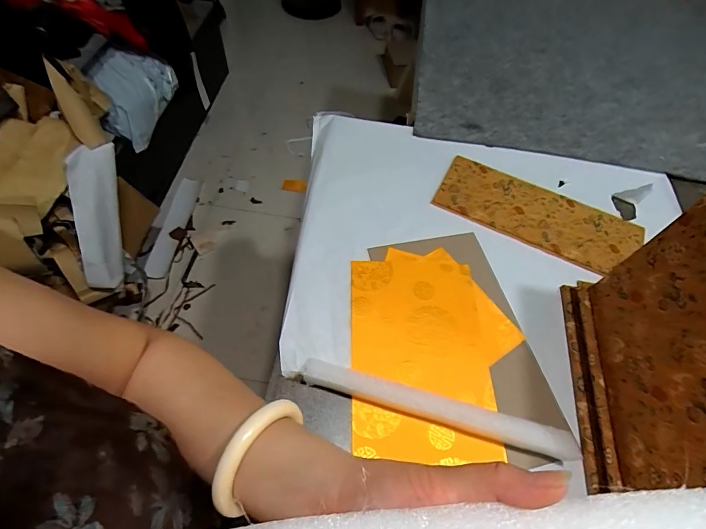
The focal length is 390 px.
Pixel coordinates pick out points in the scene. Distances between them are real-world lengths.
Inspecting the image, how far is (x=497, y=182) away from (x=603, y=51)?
45.3 centimetres

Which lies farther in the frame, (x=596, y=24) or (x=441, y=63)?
(x=596, y=24)

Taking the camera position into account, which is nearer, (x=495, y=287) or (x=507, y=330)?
(x=507, y=330)

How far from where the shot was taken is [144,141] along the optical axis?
3.636 feet

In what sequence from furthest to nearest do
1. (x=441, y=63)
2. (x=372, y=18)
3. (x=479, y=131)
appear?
1. (x=372, y=18)
2. (x=441, y=63)
3. (x=479, y=131)

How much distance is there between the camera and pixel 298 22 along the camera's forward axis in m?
2.037

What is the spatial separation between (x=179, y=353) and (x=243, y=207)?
1165 millimetres

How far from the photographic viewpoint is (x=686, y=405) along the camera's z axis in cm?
29.6

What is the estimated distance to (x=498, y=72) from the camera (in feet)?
2.259

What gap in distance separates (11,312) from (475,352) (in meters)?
0.403

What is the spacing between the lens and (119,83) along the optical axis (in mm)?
1039

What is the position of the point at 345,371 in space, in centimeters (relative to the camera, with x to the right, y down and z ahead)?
(-0.7, 11.0, 39.8)

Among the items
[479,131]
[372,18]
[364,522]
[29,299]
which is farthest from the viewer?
[372,18]

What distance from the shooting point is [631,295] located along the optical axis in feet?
1.242

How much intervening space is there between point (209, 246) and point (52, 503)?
1220mm

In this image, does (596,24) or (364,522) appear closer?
(364,522)

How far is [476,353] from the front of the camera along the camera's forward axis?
434 mm

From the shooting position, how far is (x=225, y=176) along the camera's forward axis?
4.897ft

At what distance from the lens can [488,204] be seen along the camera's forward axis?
21.28 inches

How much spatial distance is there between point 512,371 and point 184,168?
1384 millimetres

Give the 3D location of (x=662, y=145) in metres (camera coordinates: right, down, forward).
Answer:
(0.498, -0.191, 0.623)

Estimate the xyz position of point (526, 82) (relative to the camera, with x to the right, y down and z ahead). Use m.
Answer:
(0.309, -0.325, 0.689)

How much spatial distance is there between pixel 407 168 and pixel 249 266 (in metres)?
0.806
